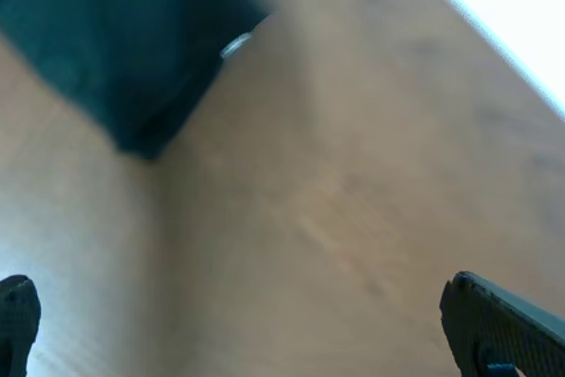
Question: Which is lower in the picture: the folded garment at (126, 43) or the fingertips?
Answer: The fingertips are lower in the picture.

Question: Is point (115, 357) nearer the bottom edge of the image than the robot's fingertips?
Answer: Yes.

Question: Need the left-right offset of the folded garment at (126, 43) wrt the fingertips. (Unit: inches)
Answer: About 3 inches to the left, I think.

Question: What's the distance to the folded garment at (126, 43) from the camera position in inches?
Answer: I'd estimate 12 inches.

